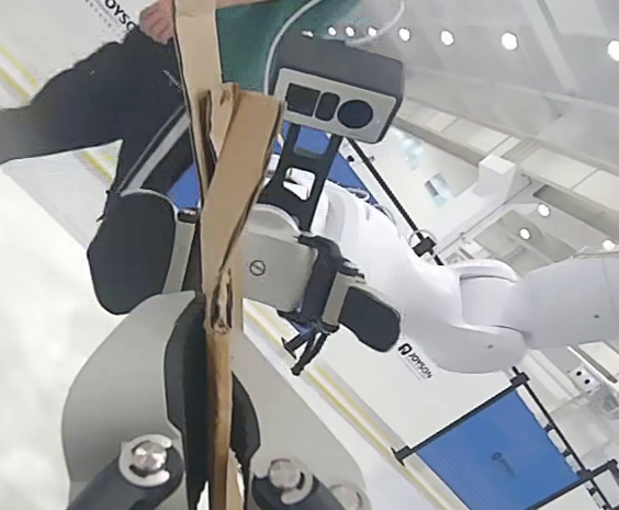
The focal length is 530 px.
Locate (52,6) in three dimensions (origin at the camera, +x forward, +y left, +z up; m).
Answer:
(2.574, 1.253, 1.232)

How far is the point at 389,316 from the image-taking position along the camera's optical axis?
0.246 meters

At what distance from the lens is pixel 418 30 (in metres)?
6.752

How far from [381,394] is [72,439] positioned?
159.01 inches

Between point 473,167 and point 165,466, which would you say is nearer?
point 165,466

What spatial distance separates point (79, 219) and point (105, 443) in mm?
2425

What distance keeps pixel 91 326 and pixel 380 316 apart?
0.363m

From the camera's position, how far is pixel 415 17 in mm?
6644

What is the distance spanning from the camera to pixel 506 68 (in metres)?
6.585

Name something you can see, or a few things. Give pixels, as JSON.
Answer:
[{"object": "carton", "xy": [205, 82]}]

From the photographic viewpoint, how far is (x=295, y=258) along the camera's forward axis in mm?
290

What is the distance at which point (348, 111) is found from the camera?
29.4 centimetres

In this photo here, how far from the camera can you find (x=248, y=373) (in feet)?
0.363

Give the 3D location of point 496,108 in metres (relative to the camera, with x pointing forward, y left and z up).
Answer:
(6.962, -2.189, 1.713)

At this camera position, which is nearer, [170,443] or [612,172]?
[170,443]

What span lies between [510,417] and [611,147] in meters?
3.463

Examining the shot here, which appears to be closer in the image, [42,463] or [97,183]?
[42,463]

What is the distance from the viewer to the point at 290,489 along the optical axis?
0.082 m
